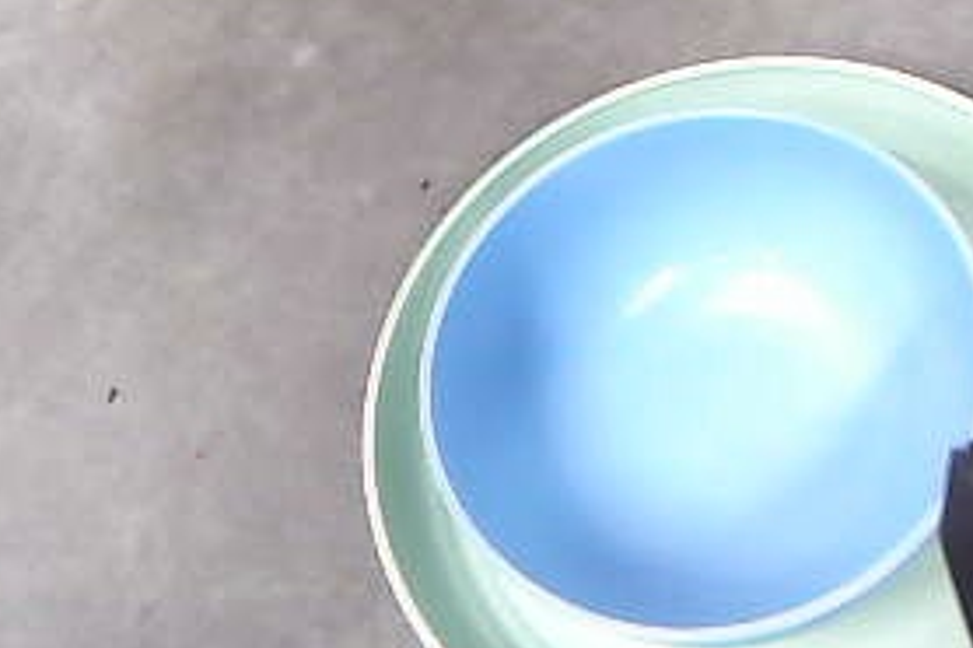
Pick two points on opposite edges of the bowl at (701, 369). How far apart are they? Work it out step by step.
Actual size ≈ 13.3 cm
Opposite edges: (587, 609), (828, 127)
Size in the image = √((828 - 587)² + (609 - 127)²) = 539 px
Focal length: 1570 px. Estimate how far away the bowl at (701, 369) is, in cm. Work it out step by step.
Distance = focal length · actual size / size in the image = 1570 · 13.3 / 539 = 38.7 cm
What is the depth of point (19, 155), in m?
0.583
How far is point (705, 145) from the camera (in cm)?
41.8
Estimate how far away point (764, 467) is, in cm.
40.2
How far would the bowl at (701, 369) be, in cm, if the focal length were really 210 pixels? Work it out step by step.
Distance = focal length · actual size / size in the image = 210 · 13.3 / 539 = 5.2 cm
